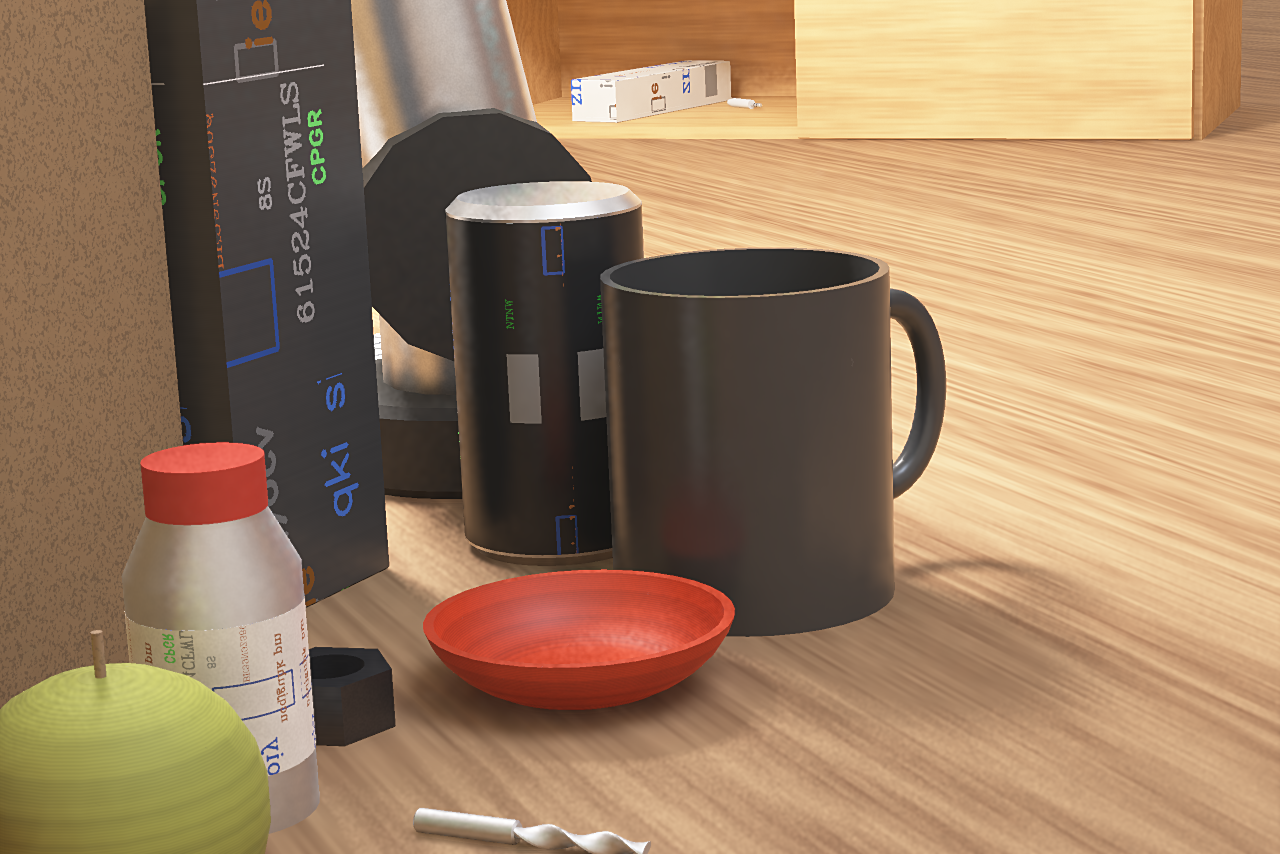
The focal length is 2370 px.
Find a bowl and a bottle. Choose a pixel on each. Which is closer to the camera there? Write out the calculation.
Bowl: pixel (579, 634), depth ≈ 70.8 cm
Bottle: pixel (227, 605), depth ≈ 56.9 cm
Comparison: 56.9 < 70.8
Closer: bottle
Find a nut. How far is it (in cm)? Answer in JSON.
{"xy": [350, 694], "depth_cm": 64.1}
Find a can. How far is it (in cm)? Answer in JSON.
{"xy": [535, 363], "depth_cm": 77.8}
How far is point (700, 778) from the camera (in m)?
0.61
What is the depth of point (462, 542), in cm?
83.1
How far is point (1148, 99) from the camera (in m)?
1.83
